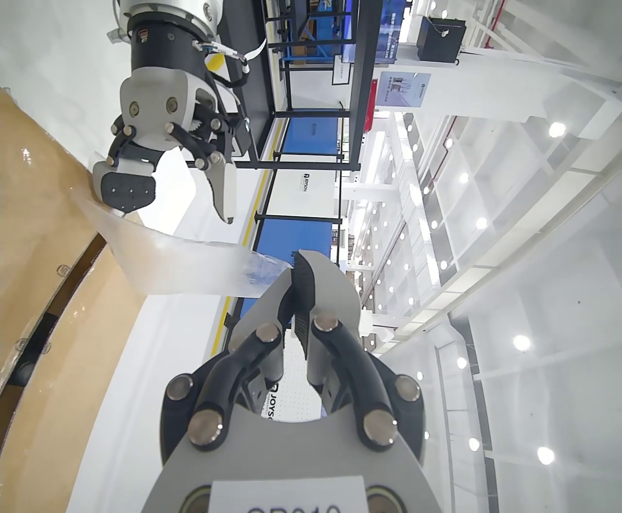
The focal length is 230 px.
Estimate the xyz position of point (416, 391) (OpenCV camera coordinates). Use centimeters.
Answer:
(3.6, 4.0, 7.0)

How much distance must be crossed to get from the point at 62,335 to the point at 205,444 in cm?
23.2

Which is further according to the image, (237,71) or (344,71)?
(344,71)

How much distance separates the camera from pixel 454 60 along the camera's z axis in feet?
7.90

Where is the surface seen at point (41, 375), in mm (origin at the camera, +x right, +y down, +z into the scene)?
(-211, 93, 183)

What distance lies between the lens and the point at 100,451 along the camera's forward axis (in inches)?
43.78

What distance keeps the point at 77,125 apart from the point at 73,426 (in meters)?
0.42

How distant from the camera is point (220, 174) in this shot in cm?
18.9

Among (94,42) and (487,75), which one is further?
(487,75)

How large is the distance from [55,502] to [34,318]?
19.2cm

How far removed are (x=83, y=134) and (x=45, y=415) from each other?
1.331 ft

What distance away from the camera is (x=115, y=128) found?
0.20m

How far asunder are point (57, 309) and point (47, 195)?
0.318 feet

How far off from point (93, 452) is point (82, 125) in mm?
1479

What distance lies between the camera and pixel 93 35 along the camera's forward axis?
34.2 centimetres

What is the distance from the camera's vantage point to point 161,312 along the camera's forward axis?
4.943 feet

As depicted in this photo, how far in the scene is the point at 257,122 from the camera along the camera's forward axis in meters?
0.75

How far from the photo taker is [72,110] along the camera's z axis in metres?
0.34

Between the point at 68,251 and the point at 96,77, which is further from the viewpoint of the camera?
the point at 96,77

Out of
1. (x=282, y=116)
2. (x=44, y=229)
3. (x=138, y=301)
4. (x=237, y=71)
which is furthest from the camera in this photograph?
(x=282, y=116)

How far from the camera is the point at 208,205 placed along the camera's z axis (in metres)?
1.91

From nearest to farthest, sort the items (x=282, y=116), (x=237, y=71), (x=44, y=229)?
(x=44, y=229)
(x=237, y=71)
(x=282, y=116)

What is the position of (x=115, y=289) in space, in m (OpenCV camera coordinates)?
(-0.202, 0.032, 0.260)
